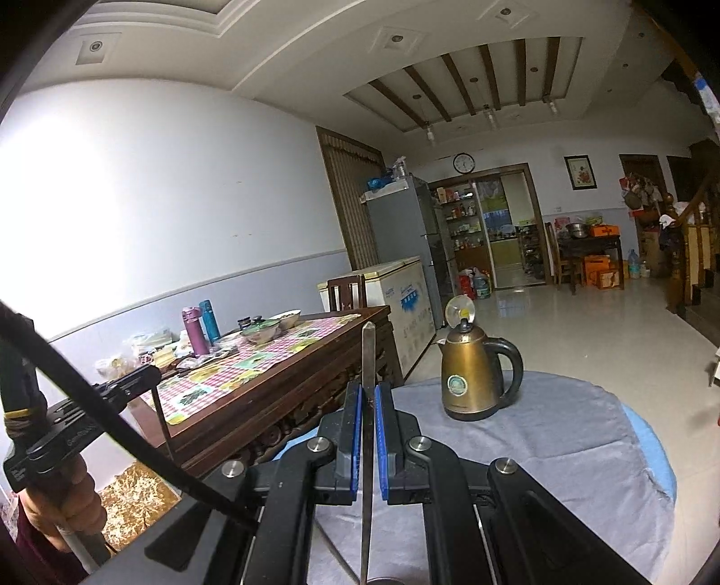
Seen from the camera, point (x=374, y=258) lies at a depth of 3.23 meters.
Point (x=512, y=126) lies at roughly 3.20 meters from the camera.
From where the picture was taken, point (x=169, y=232) is about 1.24 meters away.
As the crow flies, point (x=215, y=444) to point (x=453, y=108) is 4.13 meters.
Point (x=215, y=444) sits 0.49 meters from the camera.
The real-world distance between point (x=360, y=302) and point (x=169, y=232) is approximately 1.21 meters.
